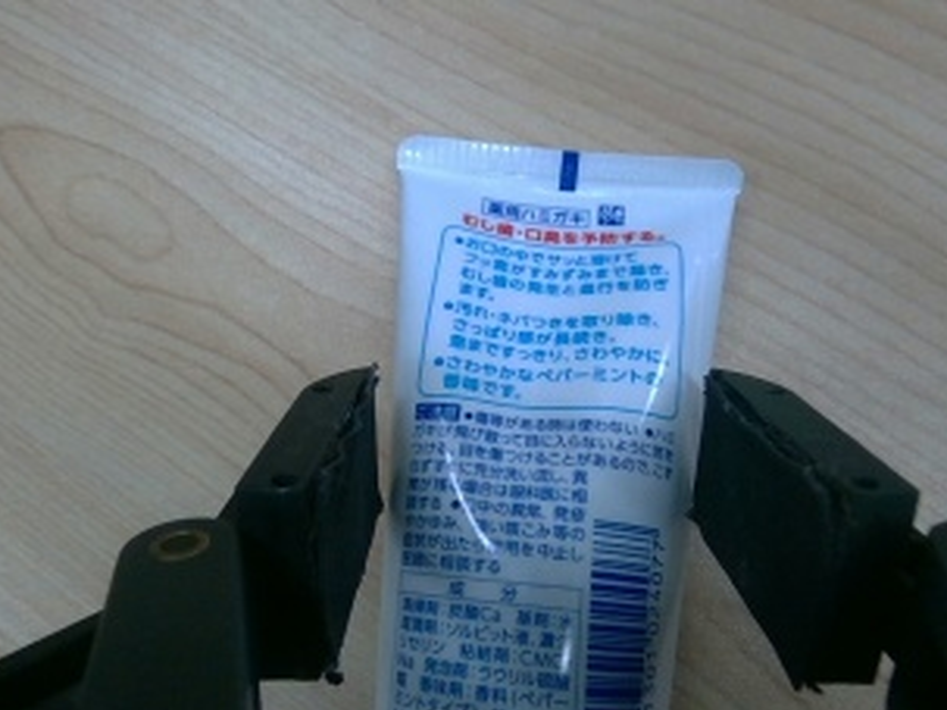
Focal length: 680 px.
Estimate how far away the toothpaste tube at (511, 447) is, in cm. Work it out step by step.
Actual span ≈ 4.6 cm
Edge pixels: (393, 443), (699, 455)
Span in the image = sqrt((699 - 393)^2 + (455 - 443)^2) = 306 px
Depth = focal length * actual span / span in the image = 680 * 4.6 / 306 = 10.2 cm
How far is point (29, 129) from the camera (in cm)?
13.6
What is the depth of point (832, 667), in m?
0.07
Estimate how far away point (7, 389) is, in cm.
13.0
